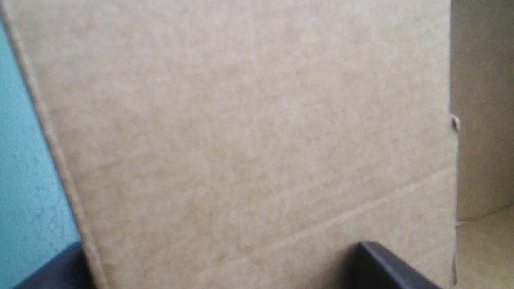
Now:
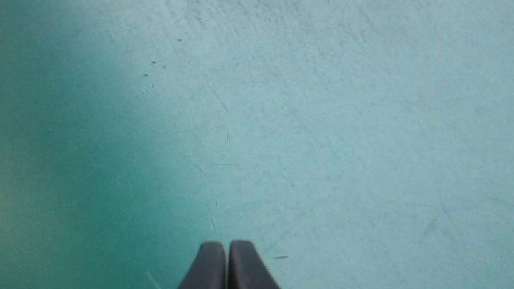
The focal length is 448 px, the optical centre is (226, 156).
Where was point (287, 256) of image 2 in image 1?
out of view
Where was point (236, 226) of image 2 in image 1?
out of view
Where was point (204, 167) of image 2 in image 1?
out of view
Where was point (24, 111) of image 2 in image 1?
out of view
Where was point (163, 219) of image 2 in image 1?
out of view
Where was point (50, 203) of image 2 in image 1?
out of view
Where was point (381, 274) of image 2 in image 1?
out of view
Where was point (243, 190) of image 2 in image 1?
out of view
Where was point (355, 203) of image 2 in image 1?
out of view
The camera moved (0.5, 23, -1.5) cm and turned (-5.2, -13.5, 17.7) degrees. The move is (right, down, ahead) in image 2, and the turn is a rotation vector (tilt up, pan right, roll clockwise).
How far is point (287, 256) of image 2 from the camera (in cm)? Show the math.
In image 1: out of view, so can't triangulate
Depth ≈ 30.0 cm
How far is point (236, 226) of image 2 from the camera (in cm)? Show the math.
In image 1: out of view, so can't triangulate
Depth ≈ 31.1 cm
